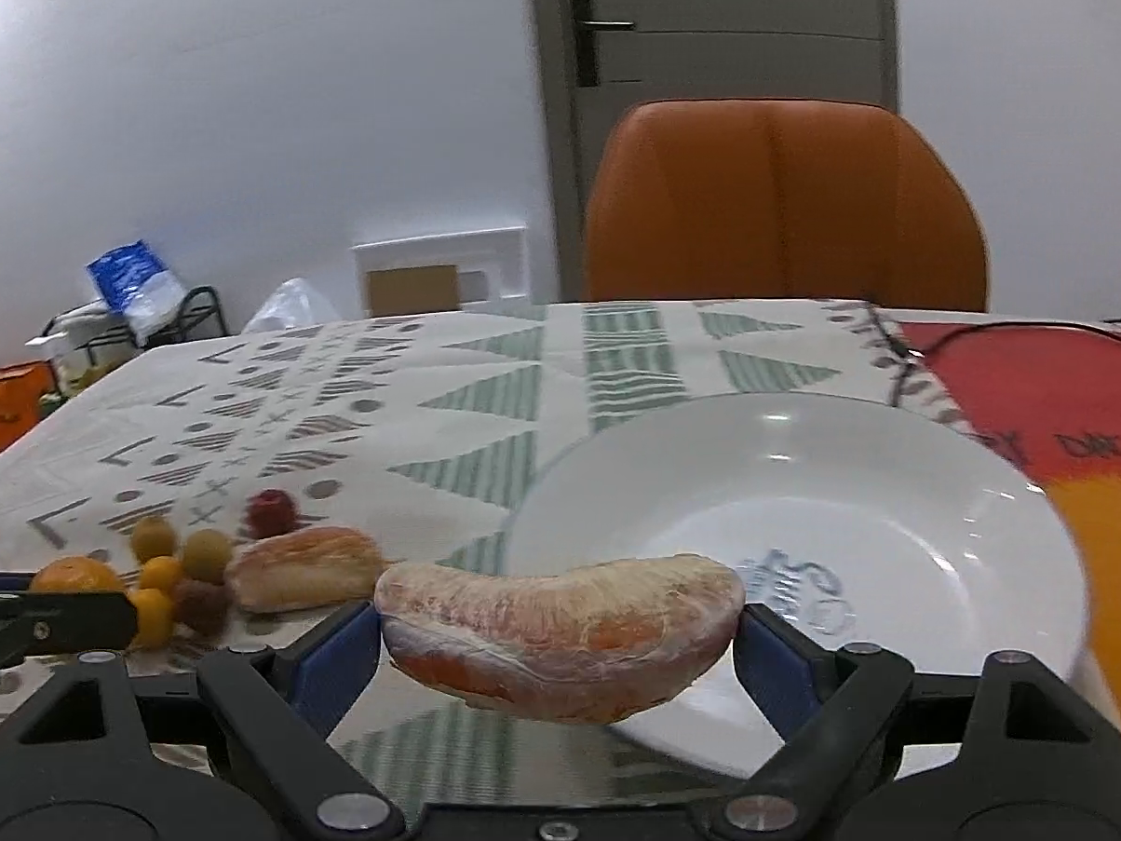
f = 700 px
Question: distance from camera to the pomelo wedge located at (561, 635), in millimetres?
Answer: Roughly 122mm.

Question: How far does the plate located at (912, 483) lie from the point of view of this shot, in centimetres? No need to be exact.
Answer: 26cm or so.

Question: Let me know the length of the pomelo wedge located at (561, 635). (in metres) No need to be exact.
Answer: Roughly 0.07m at its longest.

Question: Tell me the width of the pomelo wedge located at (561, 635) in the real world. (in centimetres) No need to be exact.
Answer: I'd estimate 3cm.

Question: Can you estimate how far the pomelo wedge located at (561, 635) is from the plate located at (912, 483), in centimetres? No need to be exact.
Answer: They're about 21cm apart.

